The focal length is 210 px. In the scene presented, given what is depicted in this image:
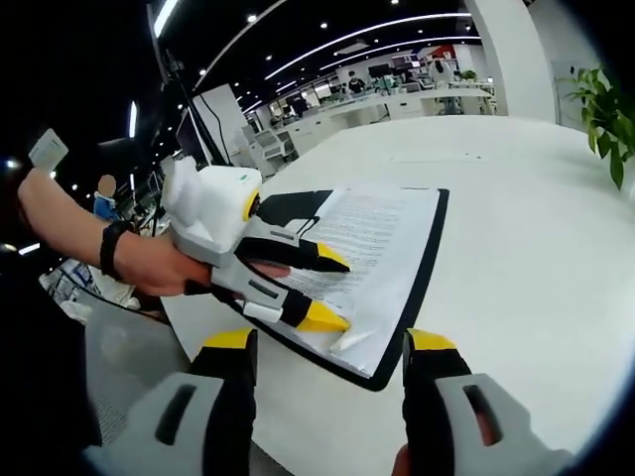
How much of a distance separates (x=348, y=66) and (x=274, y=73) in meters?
2.003

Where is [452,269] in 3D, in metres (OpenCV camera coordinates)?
(0.140, 0.029, 0.200)

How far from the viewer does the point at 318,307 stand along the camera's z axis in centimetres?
17.5

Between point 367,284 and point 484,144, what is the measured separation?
0.522 meters

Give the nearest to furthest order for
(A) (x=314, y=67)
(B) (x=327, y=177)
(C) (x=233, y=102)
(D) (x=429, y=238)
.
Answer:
(D) (x=429, y=238) → (B) (x=327, y=177) → (C) (x=233, y=102) → (A) (x=314, y=67)

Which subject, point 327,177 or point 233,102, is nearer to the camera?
point 327,177

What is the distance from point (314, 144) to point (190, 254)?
284.2 cm

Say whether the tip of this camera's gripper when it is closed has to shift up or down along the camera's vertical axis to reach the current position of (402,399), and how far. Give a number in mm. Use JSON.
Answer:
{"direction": "down", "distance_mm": 64}

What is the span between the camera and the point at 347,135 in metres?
0.917

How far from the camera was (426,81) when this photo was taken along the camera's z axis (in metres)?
2.971

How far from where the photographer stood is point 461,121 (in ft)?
1.972

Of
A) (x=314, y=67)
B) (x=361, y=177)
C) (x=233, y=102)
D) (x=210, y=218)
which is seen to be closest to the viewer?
(x=210, y=218)

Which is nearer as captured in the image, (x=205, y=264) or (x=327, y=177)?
(x=205, y=264)

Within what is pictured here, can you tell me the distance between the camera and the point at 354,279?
23.3 cm

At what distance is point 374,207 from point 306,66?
240.07 inches

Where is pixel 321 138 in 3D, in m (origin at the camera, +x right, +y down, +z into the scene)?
(-0.049, -1.369, 2.509)

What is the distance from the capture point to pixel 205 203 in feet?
0.416

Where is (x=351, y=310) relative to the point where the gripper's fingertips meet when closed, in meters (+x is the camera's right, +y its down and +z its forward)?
(0.022, 0.005, 0.073)

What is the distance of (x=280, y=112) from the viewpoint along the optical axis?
464.7cm

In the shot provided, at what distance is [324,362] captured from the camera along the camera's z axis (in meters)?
0.179

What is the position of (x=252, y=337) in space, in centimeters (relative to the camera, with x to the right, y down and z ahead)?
(-3.7, 4.8, 9.4)

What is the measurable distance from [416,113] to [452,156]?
75.98 inches

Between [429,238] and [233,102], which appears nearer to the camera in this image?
[429,238]

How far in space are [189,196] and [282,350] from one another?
0.586ft

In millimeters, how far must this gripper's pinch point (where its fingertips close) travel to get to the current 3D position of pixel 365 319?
68

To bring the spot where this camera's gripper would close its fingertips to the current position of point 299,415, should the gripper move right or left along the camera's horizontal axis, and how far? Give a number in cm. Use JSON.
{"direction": "left", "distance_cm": 2.8}

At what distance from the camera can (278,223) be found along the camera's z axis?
438 millimetres
